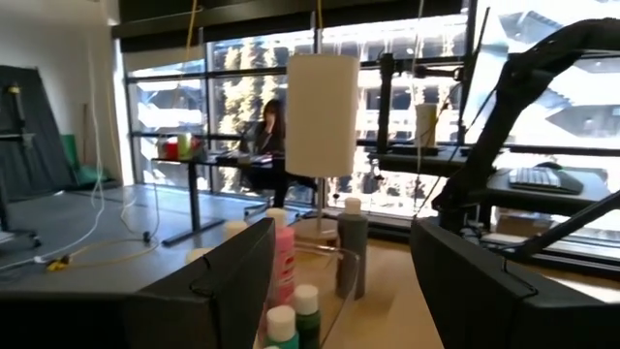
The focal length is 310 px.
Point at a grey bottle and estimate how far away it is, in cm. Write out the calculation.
Location: (352, 219)
Endpoints: (351, 286), (353, 198)
Size in the image = sqrt((353 - 351)**2 + (286 - 198)**2) = 88 px
Physical size ~ 14.1 cm
Distance from the camera = focal length * physical size / size in the image = 310 * 14.1 / 88 = 49.7 cm
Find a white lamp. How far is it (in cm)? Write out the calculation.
Location: (322, 93)
Endpoints: (320, 237), (323, 54)
Size in the image = sqrt((323 - 320)**2 + (237 - 54)**2) = 183 px
Physical size ~ 38.4 cm
Distance from the camera = focal length * physical size / size in the image = 310 * 38.4 / 183 = 65.0 cm
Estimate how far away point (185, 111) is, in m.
4.133
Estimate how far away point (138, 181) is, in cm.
460.0
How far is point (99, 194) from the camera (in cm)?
435.8
